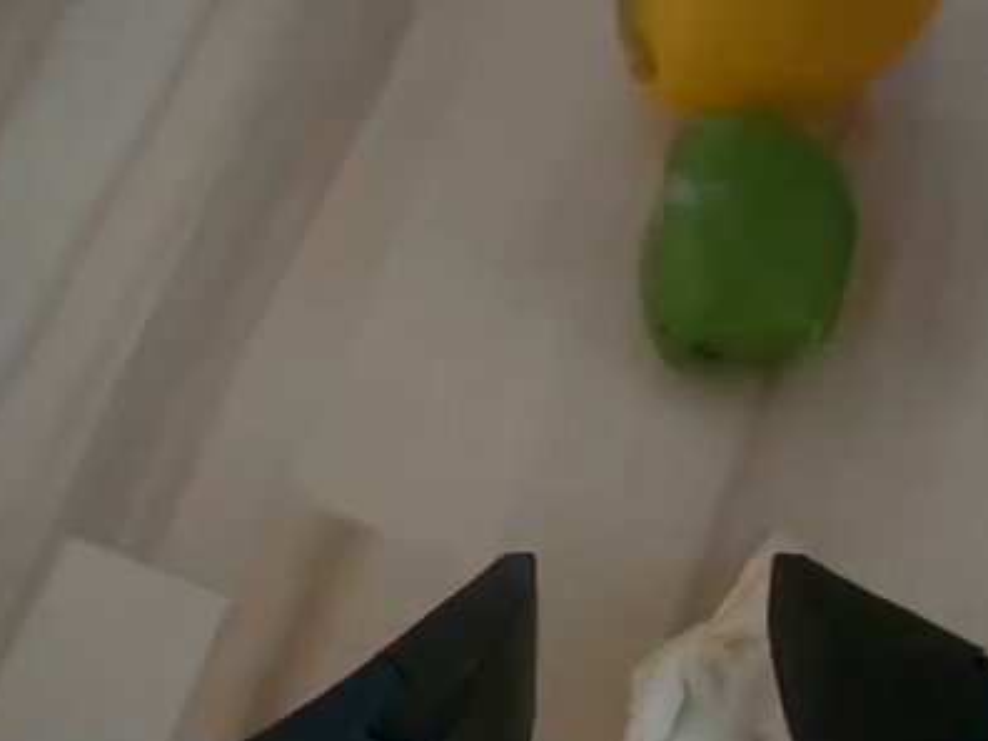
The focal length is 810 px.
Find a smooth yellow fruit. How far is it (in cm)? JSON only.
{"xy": [764, 43], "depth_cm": 15.7}
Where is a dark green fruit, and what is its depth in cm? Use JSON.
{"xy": [752, 238], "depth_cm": 15.3}
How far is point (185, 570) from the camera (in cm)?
18.0
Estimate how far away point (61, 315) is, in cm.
19.1
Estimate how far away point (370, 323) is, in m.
0.190
